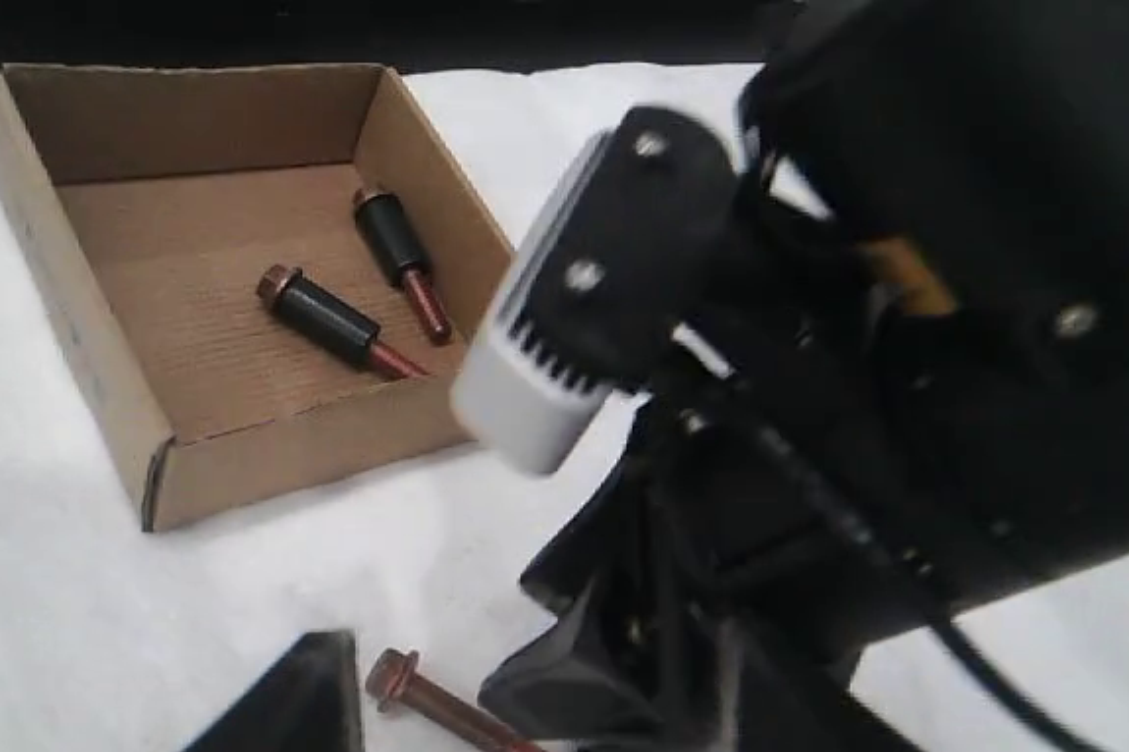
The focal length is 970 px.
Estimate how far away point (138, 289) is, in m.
0.345
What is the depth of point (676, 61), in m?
0.590
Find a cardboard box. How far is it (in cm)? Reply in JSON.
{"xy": [77, 317], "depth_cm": 29.0}
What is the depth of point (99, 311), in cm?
27.1
